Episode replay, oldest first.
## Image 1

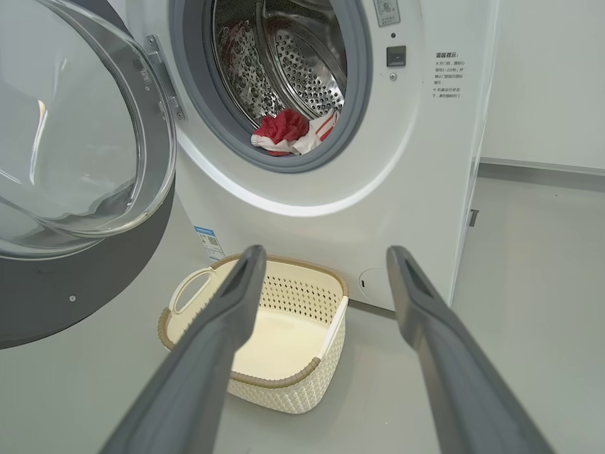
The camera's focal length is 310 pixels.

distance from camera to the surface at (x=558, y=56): 71.7 cm
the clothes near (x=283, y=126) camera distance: 60.1 cm
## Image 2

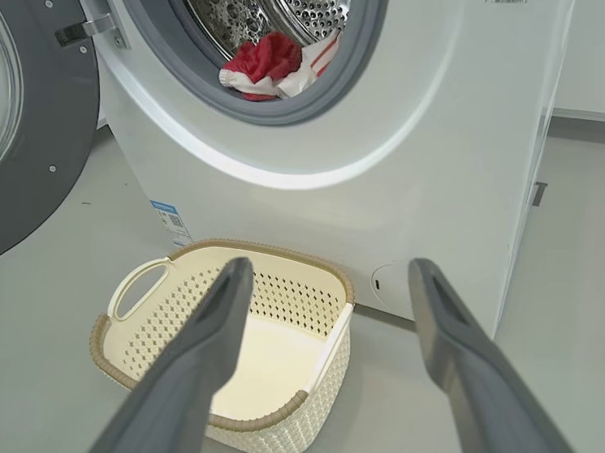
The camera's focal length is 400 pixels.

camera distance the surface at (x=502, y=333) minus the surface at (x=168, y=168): -9.5 cm
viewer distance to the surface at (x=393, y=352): 53.0 cm
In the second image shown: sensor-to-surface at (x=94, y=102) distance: 51.6 cm
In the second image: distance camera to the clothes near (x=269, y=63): 54.5 cm
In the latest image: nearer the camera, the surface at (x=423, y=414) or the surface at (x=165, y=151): the surface at (x=423, y=414)
